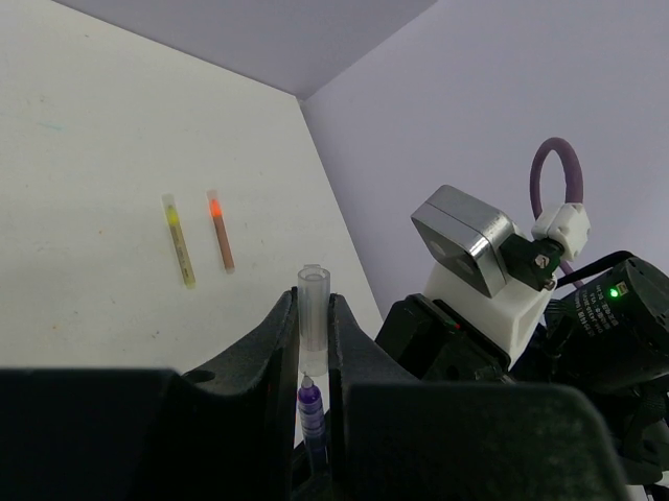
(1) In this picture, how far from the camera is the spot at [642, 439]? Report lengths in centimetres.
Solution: 23.5
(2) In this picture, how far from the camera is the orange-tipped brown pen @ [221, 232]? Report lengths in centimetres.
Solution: 55.3
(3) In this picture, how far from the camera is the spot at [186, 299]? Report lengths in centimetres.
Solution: 47.5
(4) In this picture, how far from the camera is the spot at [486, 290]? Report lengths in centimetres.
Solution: 18.4
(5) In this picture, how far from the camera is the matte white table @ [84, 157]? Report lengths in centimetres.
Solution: 43.7
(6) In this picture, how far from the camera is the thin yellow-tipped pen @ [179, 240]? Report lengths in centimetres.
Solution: 48.9
